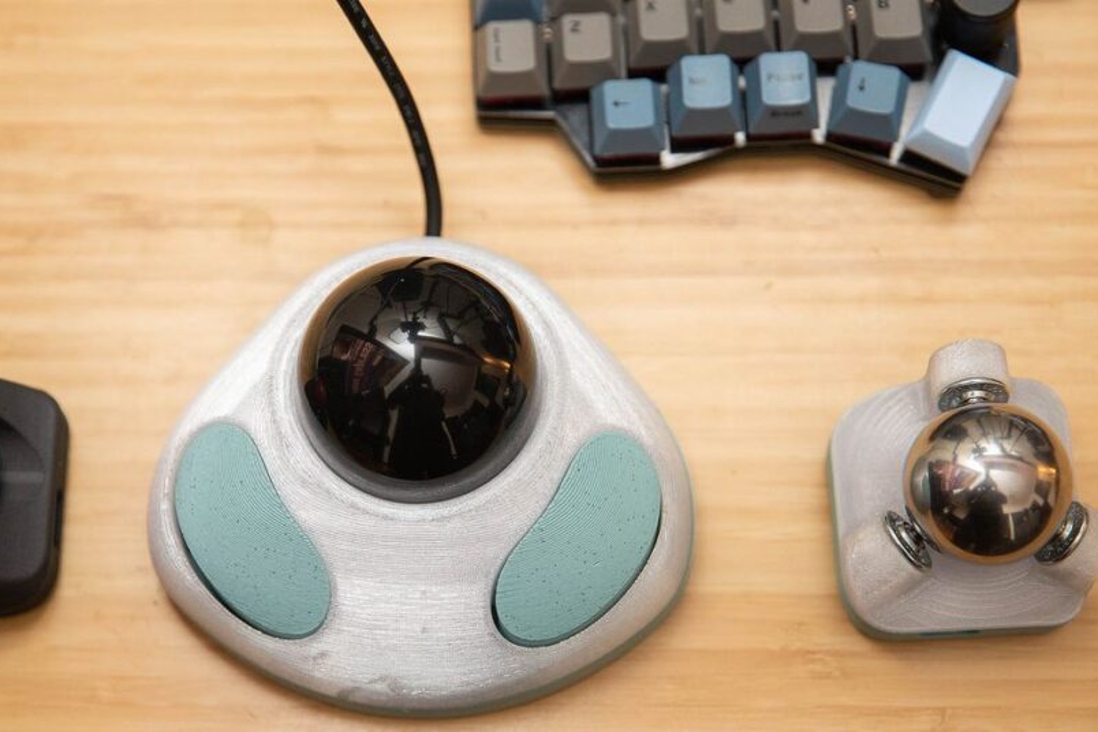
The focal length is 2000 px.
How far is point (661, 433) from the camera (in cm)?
48.6
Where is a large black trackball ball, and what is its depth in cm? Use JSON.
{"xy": [415, 378], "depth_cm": 43.8}
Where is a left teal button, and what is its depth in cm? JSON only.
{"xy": [246, 536], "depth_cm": 47.4}
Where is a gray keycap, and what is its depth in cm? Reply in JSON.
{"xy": [960, 112], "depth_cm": 50.7}
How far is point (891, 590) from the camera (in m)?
0.47
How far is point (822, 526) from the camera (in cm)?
49.1
